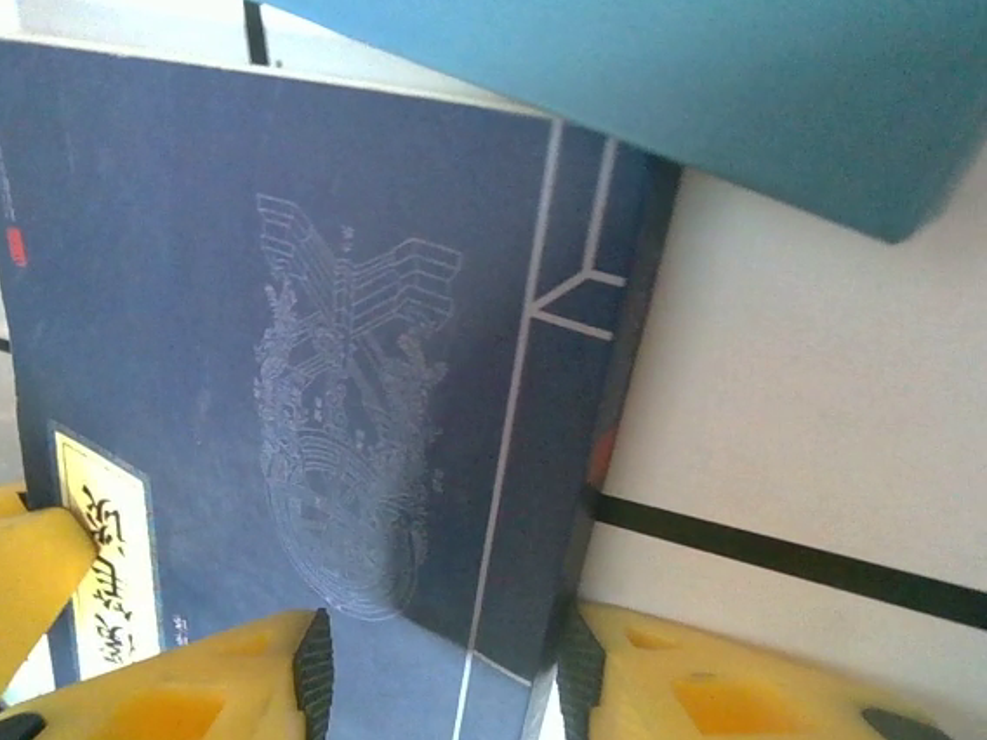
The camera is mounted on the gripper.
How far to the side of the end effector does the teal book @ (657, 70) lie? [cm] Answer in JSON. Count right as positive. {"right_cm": 1.6}
